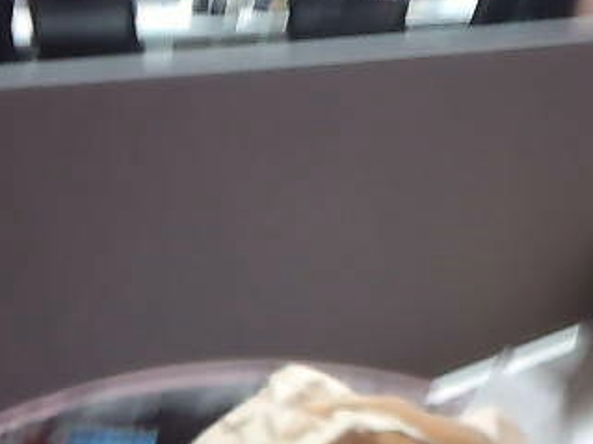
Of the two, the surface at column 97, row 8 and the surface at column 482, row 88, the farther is the surface at column 97, row 8.
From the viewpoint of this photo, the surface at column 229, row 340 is 617 millimeters away.
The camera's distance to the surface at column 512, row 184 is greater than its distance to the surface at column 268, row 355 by 108 millimeters.
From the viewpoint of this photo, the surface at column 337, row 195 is 634 millimeters away.
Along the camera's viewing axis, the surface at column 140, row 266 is 551 millimeters out.
